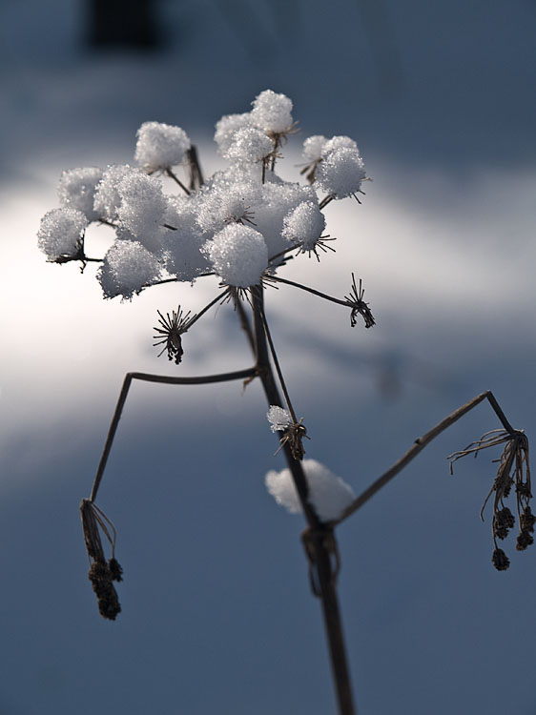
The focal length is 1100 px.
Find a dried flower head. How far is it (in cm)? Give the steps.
Position in the image: (504, 488)
Endpoints: (500, 429), (507, 567)
Apparent size = sqrt((507 - 500)**2 + (567 - 429)**2) = 138 px
Physical size ~ 3.9 cm
Distance = focal length * physical size / apparent size = 1100 * 3.9 / 138 = 31.1 cm
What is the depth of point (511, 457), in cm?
31.0
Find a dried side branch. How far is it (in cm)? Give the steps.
Position in the image: (421, 446)
Endpoints: (333, 522), (495, 400)
Apparent size = sqrt((495 - 333)**2 + (522 - 400)**2) = 203 px
Physical size ~ 5.4 cm
Distance = focal length * physical size / apparent size = 1100 * 5.4 / 203 = 29.3 cm
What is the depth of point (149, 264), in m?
0.294
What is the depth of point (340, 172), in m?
0.308
